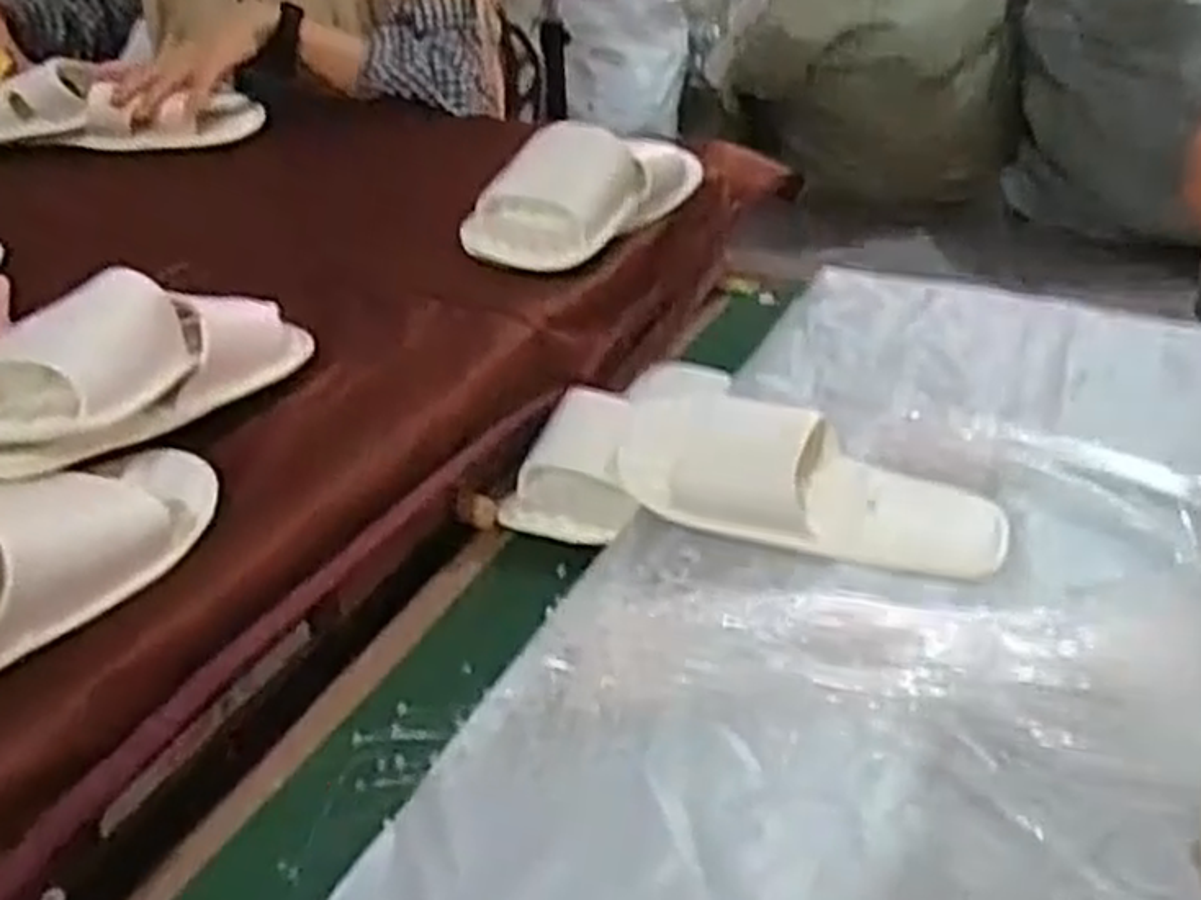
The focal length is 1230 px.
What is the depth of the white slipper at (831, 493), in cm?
74.9
